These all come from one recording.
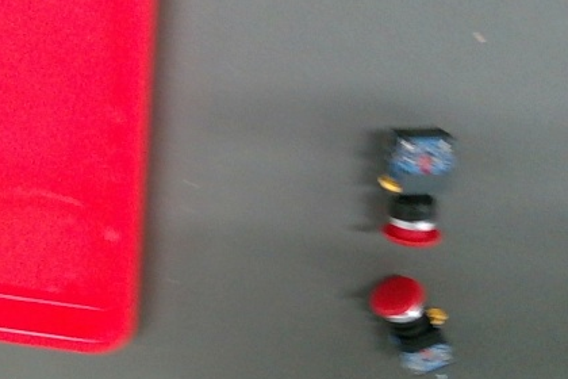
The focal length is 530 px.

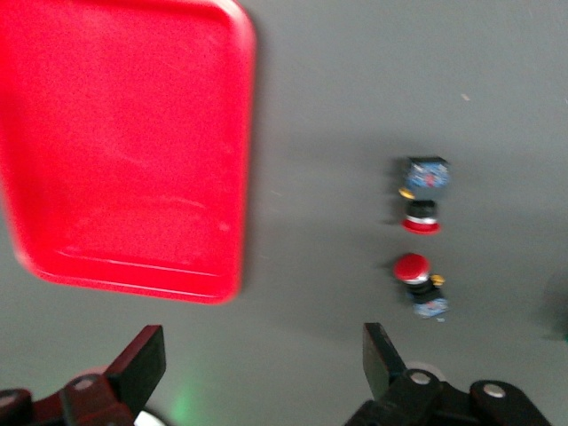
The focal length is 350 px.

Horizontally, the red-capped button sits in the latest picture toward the right.
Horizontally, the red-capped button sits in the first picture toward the right.
